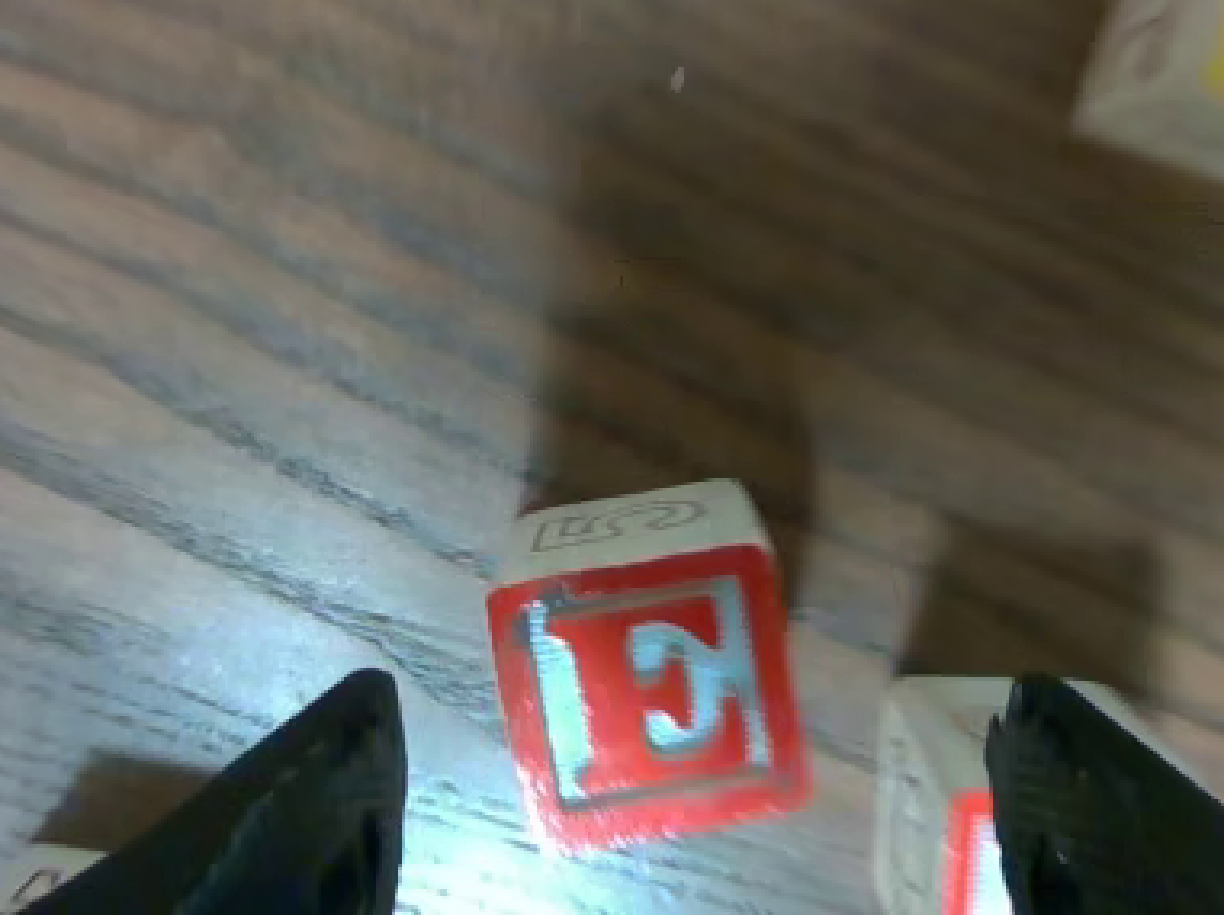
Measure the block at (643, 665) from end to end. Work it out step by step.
Real span ≈ 3.8 cm
Opposite edges: (614, 497), (674, 836)
Span in the image = √((674 - 614)² + (836 - 497)²) = 344 px
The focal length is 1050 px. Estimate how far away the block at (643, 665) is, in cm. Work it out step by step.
Distance from the camera = focal length · real span / span in the image = 1050 · 3.8 / 344 = 11.6 cm
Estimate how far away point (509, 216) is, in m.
0.131
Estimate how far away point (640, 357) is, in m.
0.134
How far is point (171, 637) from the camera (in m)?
0.134
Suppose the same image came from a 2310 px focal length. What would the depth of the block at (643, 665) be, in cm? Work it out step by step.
Distance from the camera = focal length · real span / span in the image = 2310 · 3.8 / 344 = 25.5 cm
